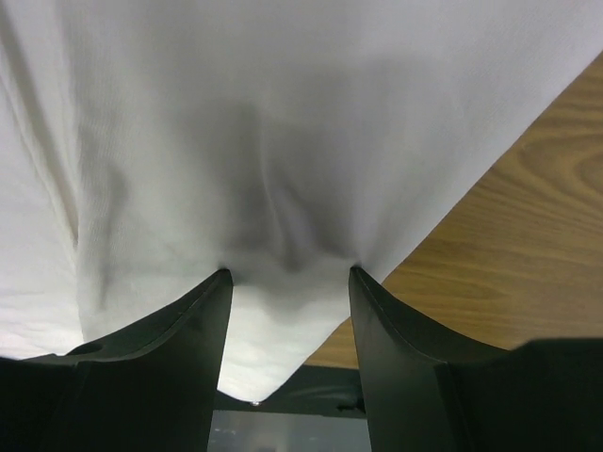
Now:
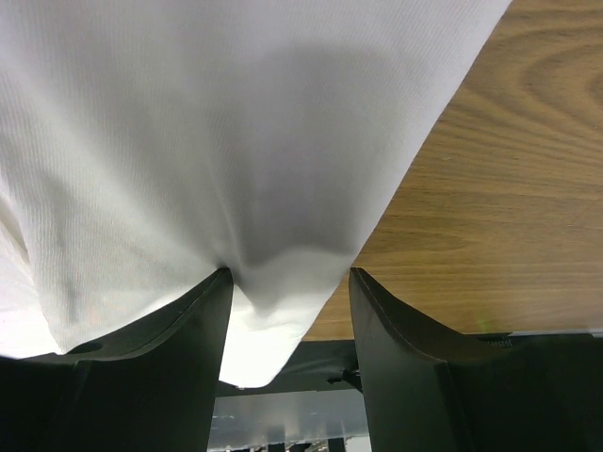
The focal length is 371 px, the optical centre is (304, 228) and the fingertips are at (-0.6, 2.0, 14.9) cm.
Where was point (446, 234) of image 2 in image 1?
[481, 285]
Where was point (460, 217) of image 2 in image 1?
[496, 272]
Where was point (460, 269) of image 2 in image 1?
[487, 317]
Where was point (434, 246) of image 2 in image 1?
[468, 294]
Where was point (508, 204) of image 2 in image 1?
[541, 265]
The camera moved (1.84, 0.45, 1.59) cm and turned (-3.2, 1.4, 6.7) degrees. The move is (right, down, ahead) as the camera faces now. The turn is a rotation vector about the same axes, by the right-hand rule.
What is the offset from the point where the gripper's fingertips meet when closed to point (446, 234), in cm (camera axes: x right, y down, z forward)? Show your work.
Match in image 1: (481, 285)
Lens distortion: small, but the point shifts too little to triangulate reliably
Depth by eye ≈ 14.7 cm
Right of the camera = (x - centre x) * depth / focal length = (446 - 304) * 14.7 / 371 = 5.6 cm
Down from the camera = (y - centre y) * depth / focal length = (234 - 228) * 14.7 / 371 = 0.2 cm
From the fingertips = (right, down, depth) - fingertips = (5.6, 0.2, 14.7) - (-0.6, 2.0, 14.9) = (6.2, -1.8, -0.2) cm
Between the fingers? no
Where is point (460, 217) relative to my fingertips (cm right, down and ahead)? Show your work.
Match in image 1: (496, 272)
Lens distortion: small
Without the rotation = (496, 272) rotated by (3.2, -1.4, -6.7) degrees = (487, 229)
Parallax in x = 487 - 460 = 27 px
Pixels from centre = 487 - 304 = 183 px
Depth = (focal length * move right - pixels from centre * move ahead) / parallax = (371 * 1.84 - 183 * 1.59) / 27 = (682.64 - 290.97) / 27 = 391.67 / 27 = 14.5 cm
Right of the camera = (x - centre x) * depth / focal length = (460 - 304) * 14.5 / 371 = 6.1 cm
Down from the camera = (y - centre y) * depth / focal length = (217 - 228) * 14.5 / 371 = -0.4 cm
From the fingertips = (right, down, depth) - fingertips = (6.1, -0.4, 14.5) - (-0.6, 2.0, 14.9) = (6.7, -2.4, -0.4) cm
Between the fingers? no
